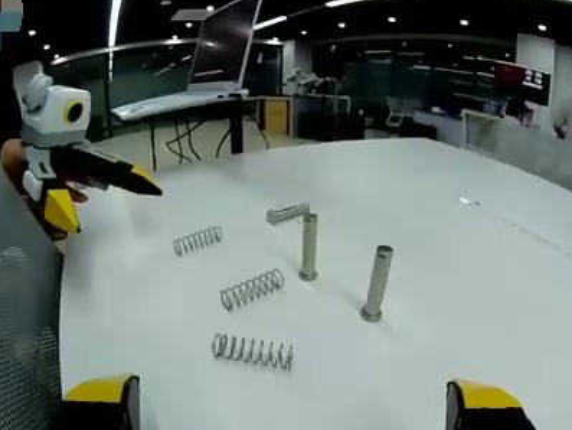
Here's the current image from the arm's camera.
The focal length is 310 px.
(1) Depth estimate for the spot at (366, 117), please. Report lengths in m. Leave out the unit.
Solution: 5.012
(2) In this picture, how far from the camera is the spot at (454, 81)? Report lengths in m. Leave out the unit.
Solution: 3.940
(3) I want to know how far the spot at (366, 117) is from the spot at (513, 373). Report lengths in m. Leave out the unit.
Solution: 5.335
(4) Estimate how far from the lens the spot at (372, 292) is. Report lengths in m. Leave out the unit.
Solution: 0.207
(5) Find the distance between the spot at (512, 375) and the camera. Report lengths in m. Leave out the unit.
Solution: 0.148
